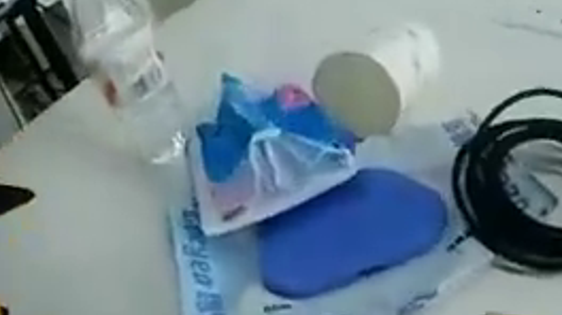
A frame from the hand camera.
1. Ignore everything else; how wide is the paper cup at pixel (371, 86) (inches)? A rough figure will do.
2 inches
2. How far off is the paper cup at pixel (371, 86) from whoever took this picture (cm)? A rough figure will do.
28 centimetres
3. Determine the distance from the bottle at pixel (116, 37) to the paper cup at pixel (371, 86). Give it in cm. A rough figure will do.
18 centimetres
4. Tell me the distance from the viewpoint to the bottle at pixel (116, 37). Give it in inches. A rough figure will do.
12 inches
